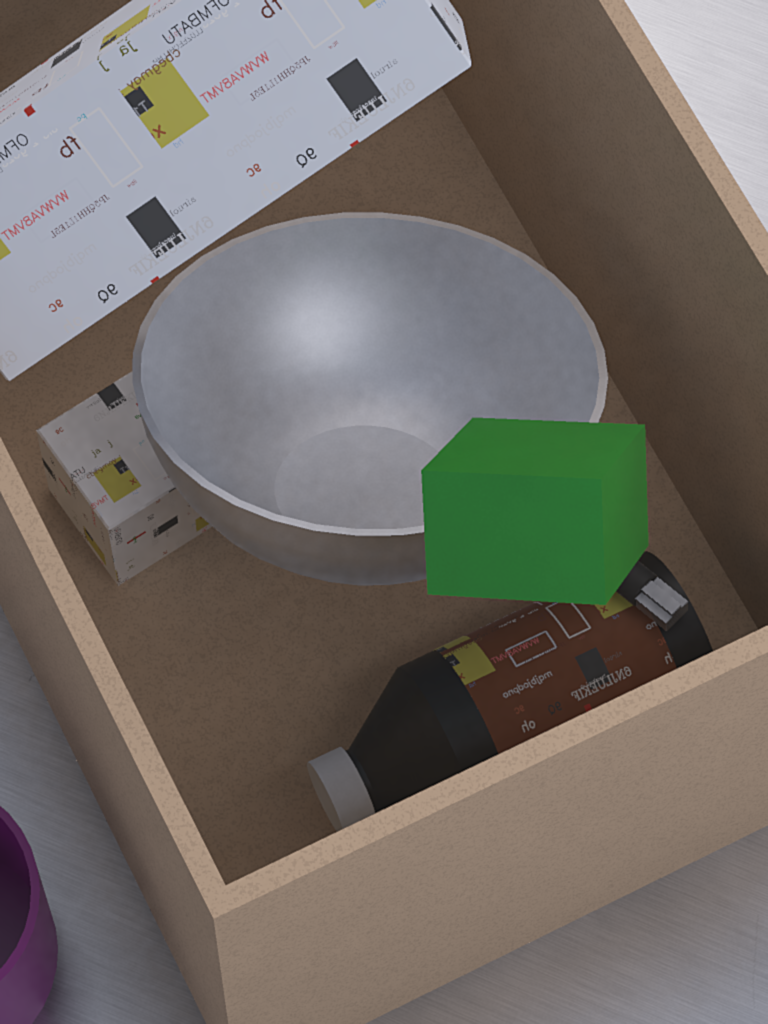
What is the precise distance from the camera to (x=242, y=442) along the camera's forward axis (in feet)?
3.923

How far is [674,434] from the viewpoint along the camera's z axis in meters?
1.236

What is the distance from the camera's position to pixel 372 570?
43.60 inches

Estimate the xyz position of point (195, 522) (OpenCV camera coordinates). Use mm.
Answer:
(-71, 4, 1243)

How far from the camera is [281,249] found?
1201mm

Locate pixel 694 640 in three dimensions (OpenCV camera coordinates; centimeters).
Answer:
(11.1, 4.6, 117.6)

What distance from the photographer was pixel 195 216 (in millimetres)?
1066

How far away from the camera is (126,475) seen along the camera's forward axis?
1.204 metres

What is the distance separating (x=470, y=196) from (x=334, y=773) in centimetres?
26.8

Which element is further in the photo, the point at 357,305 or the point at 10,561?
the point at 357,305

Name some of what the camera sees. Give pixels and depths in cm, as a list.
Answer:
- bowl (350, 380): 121.8 cm

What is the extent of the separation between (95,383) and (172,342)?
0.111m

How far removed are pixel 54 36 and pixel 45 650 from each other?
25.1 centimetres

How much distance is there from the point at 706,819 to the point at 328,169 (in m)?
0.322

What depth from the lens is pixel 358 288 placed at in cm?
121.5

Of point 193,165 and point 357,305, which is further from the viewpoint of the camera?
point 357,305

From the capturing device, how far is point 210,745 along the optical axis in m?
1.223

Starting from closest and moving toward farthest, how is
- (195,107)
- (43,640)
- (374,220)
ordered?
(195,107) → (43,640) → (374,220)
